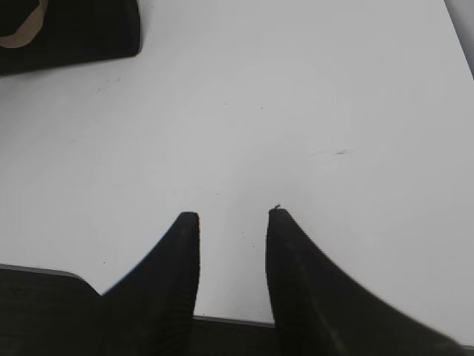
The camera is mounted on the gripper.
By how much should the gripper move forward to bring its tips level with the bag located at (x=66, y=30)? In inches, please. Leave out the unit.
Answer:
14.0
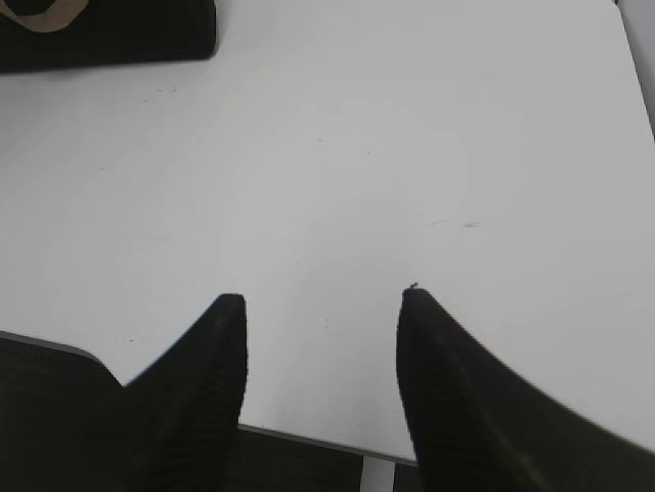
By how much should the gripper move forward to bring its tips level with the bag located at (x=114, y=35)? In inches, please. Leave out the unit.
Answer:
14.4
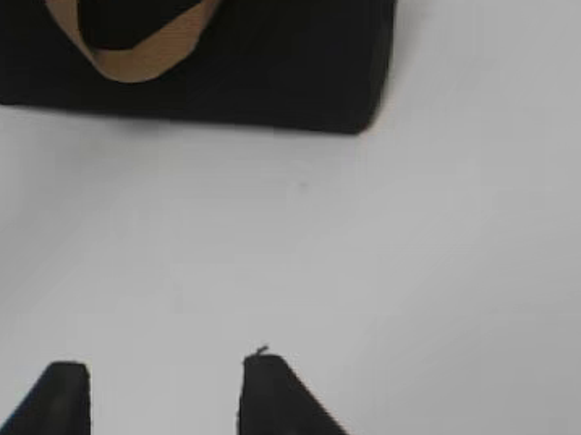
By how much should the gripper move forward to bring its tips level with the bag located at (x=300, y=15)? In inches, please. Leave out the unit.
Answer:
12.5
